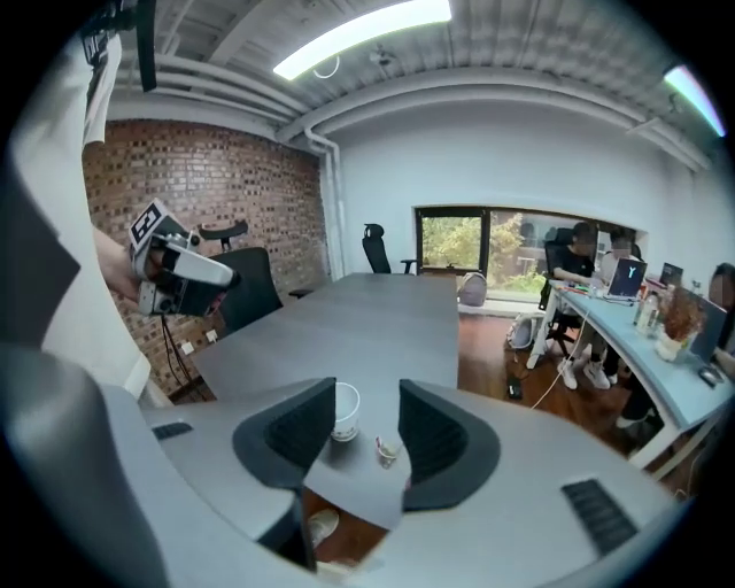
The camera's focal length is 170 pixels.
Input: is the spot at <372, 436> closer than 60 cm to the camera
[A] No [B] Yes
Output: [B]
